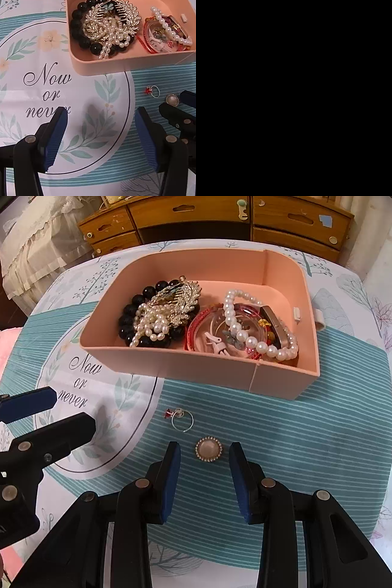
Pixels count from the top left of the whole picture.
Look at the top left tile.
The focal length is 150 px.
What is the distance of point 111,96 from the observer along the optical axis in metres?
0.176

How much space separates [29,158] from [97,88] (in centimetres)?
12.0

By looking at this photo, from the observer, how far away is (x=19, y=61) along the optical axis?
168 millimetres

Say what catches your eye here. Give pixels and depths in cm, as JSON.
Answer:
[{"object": "pink box", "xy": [130, 64], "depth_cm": 15.4}, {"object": "red stone", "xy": [153, 91], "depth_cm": 18.2}, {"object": "round pearl brooch", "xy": [172, 99], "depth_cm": 17.9}, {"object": "silver leaf comb", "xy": [131, 15], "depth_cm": 16.3}]

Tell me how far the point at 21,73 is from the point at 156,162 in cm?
16.9

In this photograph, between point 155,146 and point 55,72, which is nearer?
point 155,146

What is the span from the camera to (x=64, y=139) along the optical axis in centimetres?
16.3

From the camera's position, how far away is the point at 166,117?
0.159 m

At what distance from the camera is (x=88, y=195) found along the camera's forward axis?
15.7cm

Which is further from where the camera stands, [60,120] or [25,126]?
[25,126]

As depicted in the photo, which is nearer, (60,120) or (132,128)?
(60,120)

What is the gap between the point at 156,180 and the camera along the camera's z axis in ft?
0.547

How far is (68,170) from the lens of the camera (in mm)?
159

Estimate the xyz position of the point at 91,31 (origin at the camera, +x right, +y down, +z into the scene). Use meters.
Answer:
(-0.008, -0.083, 0.175)

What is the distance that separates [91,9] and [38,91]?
13.0cm

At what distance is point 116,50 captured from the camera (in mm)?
175

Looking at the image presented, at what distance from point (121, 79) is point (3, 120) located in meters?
0.155

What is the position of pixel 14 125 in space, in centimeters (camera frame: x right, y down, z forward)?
(-9.8, 3.7, 15.8)
